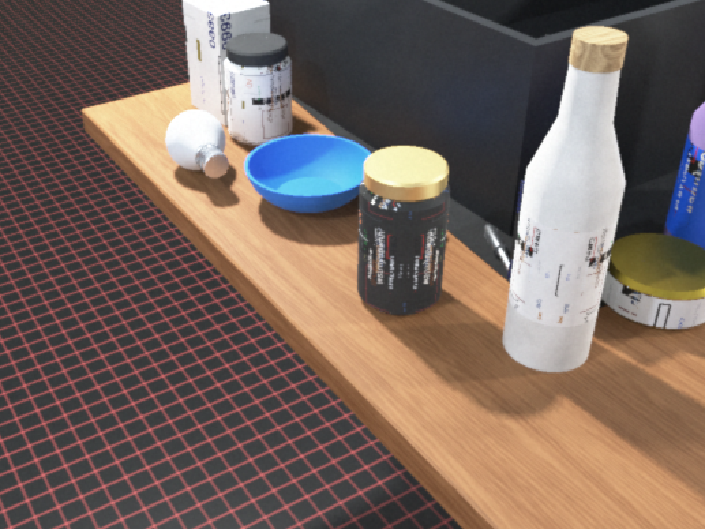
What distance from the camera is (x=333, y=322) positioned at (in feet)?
2.164

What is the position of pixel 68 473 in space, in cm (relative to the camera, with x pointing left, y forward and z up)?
(45.9, 138.6, -34.0)

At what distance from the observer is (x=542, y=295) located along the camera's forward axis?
0.587 m

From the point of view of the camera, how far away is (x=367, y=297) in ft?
2.185

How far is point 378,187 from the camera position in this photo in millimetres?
609

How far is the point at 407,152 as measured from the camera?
0.639 meters

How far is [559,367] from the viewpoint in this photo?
24.32 inches

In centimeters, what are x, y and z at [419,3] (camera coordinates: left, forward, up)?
(-5.8, 76.0, 22.7)

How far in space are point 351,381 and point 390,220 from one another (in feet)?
0.379

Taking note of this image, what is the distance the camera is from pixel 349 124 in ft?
3.012

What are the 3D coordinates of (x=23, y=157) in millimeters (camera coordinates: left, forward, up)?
(886, 2277, 289)

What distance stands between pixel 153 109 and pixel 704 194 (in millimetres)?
578

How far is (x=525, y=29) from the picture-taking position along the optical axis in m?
1.175

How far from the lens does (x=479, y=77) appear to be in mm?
727
